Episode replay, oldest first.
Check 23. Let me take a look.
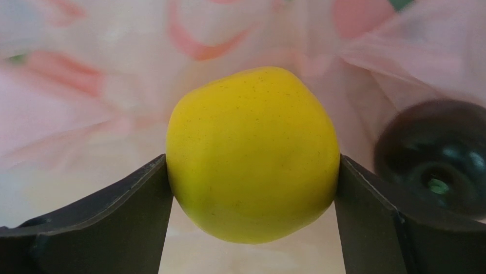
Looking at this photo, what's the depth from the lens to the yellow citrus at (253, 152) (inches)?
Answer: 4.6 inches
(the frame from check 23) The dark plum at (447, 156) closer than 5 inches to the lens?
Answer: no
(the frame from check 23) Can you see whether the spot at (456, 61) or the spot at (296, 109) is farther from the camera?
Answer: the spot at (456, 61)
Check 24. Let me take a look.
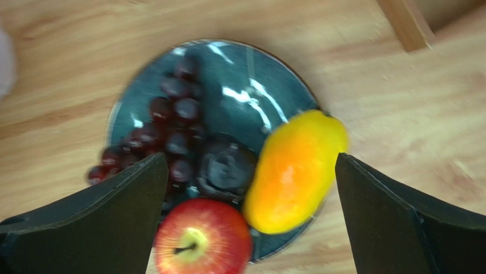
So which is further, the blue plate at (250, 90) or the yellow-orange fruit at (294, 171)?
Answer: the blue plate
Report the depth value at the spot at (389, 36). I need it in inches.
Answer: 10.8 inches
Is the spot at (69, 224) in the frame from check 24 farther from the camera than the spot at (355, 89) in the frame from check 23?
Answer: no
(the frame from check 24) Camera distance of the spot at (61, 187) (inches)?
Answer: 13.9 inches
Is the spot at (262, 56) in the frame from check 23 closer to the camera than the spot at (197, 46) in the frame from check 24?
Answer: yes
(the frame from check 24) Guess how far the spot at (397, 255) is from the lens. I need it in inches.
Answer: 3.4 inches
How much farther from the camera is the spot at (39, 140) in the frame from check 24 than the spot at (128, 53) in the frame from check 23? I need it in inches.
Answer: 3.6 inches
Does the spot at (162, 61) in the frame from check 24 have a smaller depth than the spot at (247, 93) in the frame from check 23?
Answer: no
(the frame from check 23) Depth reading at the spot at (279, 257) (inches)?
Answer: 9.4 inches
